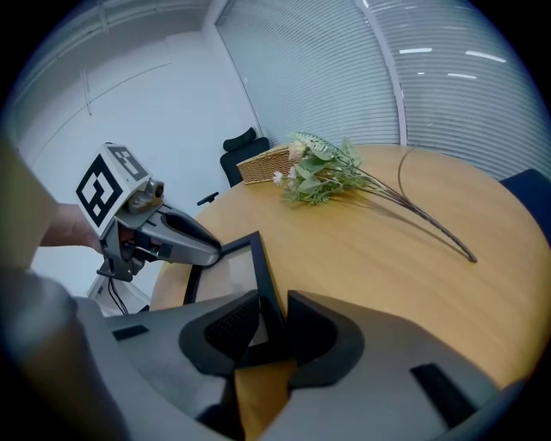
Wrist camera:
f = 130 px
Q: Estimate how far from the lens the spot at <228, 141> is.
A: 43.2 inches
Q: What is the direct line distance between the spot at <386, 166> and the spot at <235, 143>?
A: 48.5 inches
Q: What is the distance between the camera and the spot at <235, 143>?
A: 43.1 inches
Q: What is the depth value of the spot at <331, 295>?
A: 3.9 inches
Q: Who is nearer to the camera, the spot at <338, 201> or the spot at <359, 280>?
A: the spot at <359, 280>
